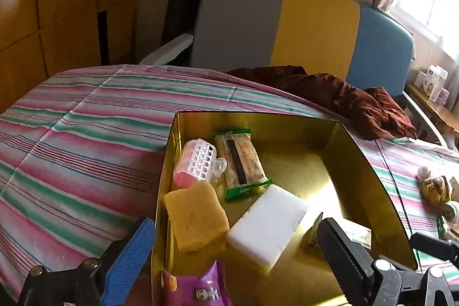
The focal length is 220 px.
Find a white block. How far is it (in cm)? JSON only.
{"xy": [268, 228], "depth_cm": 21.2}
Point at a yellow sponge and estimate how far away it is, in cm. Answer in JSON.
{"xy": [196, 216], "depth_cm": 20.3}
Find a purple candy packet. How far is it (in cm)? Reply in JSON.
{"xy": [198, 296], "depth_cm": 14.7}
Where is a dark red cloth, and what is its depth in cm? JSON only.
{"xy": [342, 96], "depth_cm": 45.1}
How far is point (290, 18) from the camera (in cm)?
79.7
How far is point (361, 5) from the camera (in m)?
0.720
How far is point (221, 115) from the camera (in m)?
0.321
